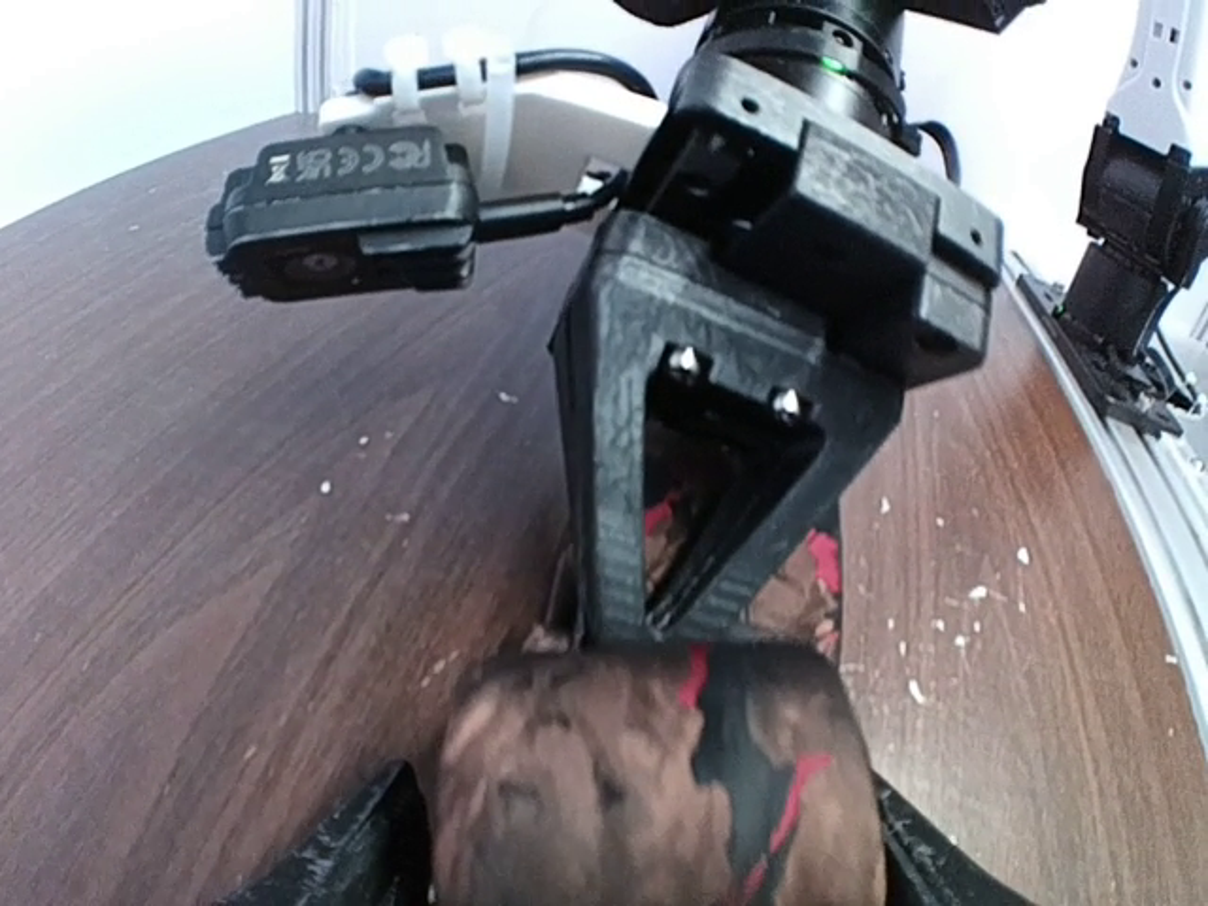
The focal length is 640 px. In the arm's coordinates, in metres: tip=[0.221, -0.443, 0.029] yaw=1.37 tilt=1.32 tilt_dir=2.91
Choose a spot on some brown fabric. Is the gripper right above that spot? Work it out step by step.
Brown fabric: at (572, 801)
Where the gripper would land: (626, 801)
Error right in the picture: about -0.010 m
Error up in the picture: about -0.014 m
Picture right, in the arm's axes = (cos(yaw), sin(yaw)) = (cos(1.37), sin(1.37)) = (0.199, 0.980)
Picture up, in the arm's axes = (-sin(yaw), cos(yaw)) = (-0.980, 0.199)
Move = error right * picture right + error up * picture up = -0.010 * (0.199, 0.980) + (-0.014) * (-0.980, 0.199) = (0.012, -0.013) m
Target = tip + move = (0.221, -0.443) + (0.012, -0.013) = (0.233, -0.456) m
Length of the move = sqrt(0.012^2 + (-0.013)^2) = 0.018 m
Lined up (within 0.02 m)? 0.018 < 0.02, so yes
